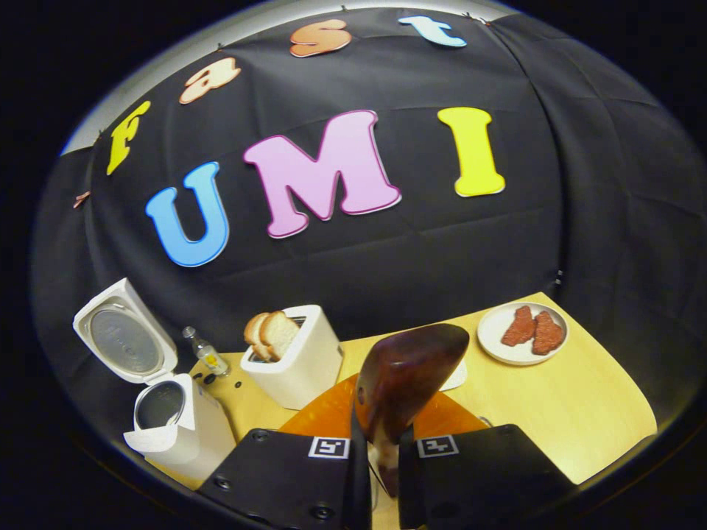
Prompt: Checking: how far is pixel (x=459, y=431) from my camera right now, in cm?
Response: 6.4

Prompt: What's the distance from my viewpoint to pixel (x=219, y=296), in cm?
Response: 66.2

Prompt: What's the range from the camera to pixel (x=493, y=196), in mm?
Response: 572

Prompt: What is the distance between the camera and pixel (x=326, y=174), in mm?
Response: 554

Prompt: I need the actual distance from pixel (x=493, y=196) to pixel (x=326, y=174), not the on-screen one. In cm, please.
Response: 47.4

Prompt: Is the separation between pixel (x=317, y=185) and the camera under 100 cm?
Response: yes

